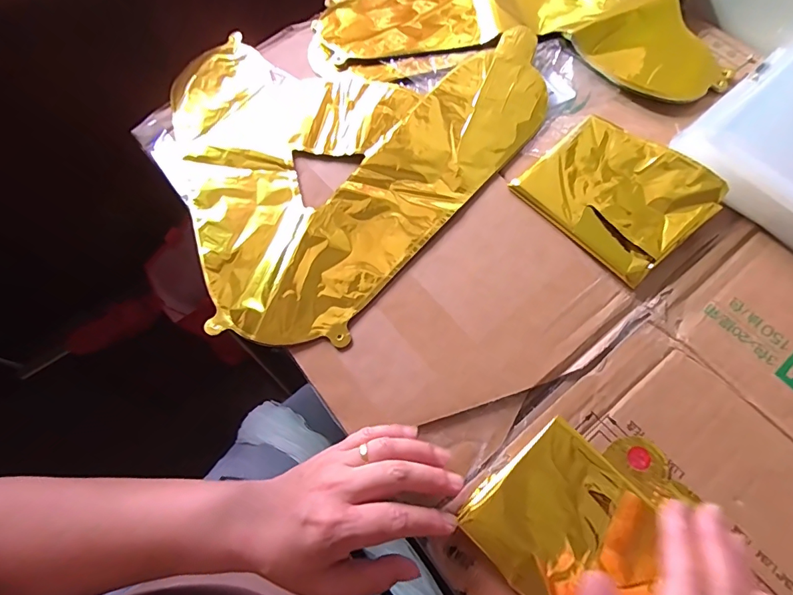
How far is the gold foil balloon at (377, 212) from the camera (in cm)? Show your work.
Endpoints: (155, 145), (525, 142)
Actual size ≈ 34.9 cm
Size in the image = sqrt((525 - 155)^2 + (145 - 142)^2) = 370 px
Focal length ≈ 440 px
Depth = focal length * actual size / size in the image = 440 * 34.9 / 370 = 41.5 cm
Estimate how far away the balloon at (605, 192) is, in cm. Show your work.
Endpoints: (560, 140), (683, 241)
Actual size ≈ 14.0 cm
Size in the image = sqrt((683 - 560)^2 + (241 - 140)^2) = 159 px
Depth = focal length * actual size / size in the image = 440 * 14.0 / 159 = 38.7 cm
